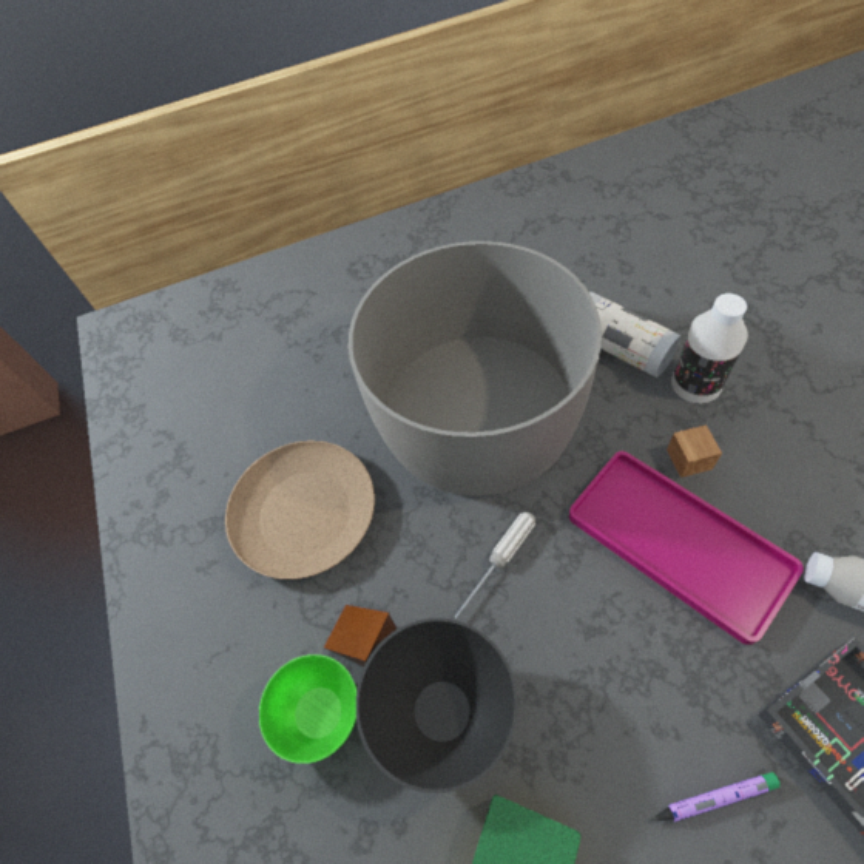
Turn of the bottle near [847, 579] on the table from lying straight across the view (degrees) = 25
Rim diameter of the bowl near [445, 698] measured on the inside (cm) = 13.3
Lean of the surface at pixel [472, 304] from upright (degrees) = 6
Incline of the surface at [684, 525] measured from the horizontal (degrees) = 0
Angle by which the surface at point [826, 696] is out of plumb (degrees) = 90
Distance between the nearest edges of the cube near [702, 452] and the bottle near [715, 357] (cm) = 5.4
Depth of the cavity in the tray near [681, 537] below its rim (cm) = 1.1
